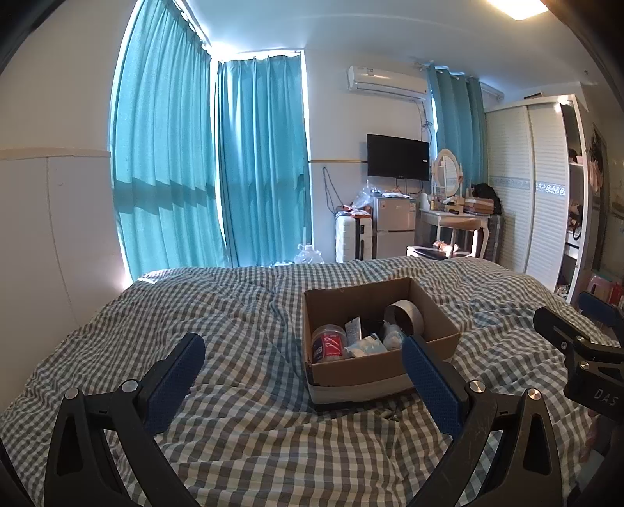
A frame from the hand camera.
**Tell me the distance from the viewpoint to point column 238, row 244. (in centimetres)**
246.7cm.

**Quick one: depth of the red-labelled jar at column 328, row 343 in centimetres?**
36.5cm.

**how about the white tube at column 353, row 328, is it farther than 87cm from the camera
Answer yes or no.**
No.

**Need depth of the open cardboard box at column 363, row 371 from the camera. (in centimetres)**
27.2cm.

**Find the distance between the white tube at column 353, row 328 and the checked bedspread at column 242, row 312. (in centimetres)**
24.1cm.

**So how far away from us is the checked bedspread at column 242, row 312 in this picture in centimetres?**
50.5cm.

